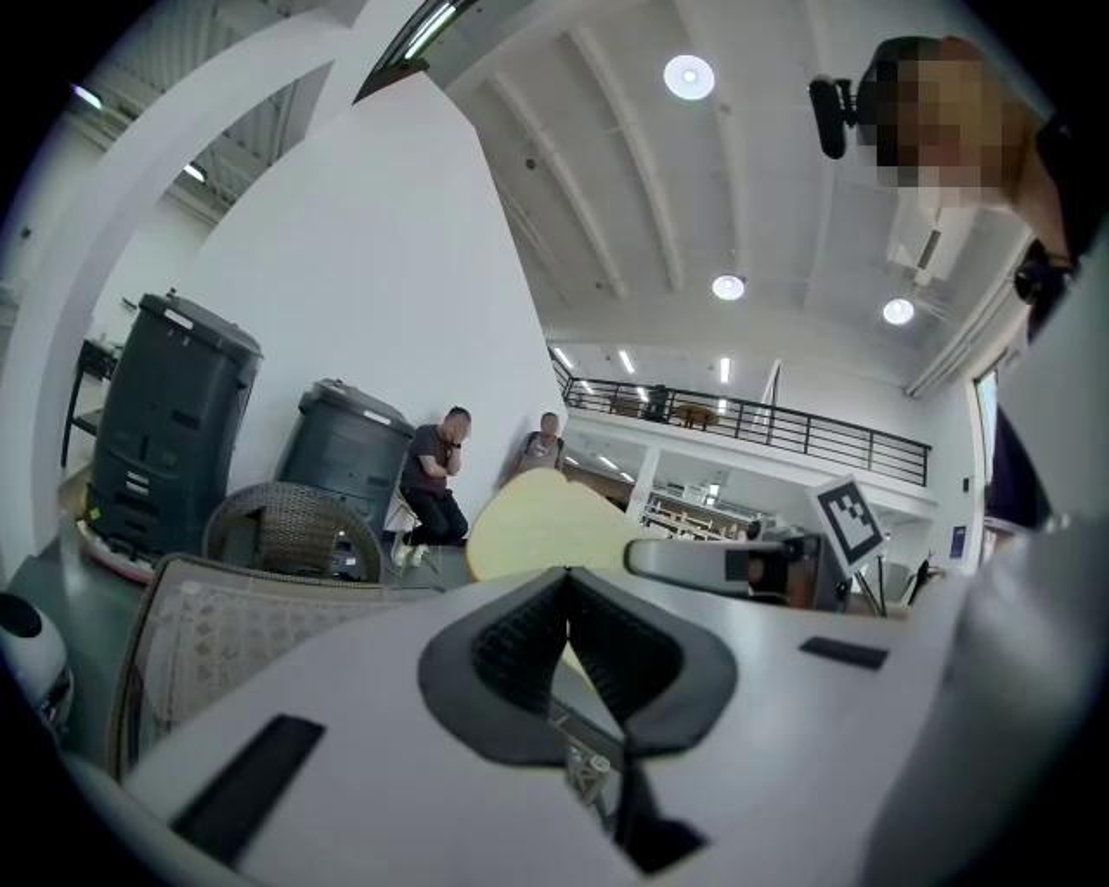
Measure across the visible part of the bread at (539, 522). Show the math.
Physical size ≈ 10.7 cm
Endpoints: (472, 527), (624, 516)
Size in the image = √((624 − 472)² + (527 − 516)²) = 152 px
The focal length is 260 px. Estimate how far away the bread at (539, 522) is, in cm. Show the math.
Depth = focal length × physical size ÷ size in the image = 260 × 10.7 ÷ 152 = 18.3 cm
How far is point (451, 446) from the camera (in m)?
2.017
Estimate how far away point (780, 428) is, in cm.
407.4
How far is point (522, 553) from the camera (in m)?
0.163
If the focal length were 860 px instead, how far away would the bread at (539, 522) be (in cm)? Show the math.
Depth = focal length × physical size ÷ size in the image = 860 × 10.7 ÷ 152 = 60.5 cm
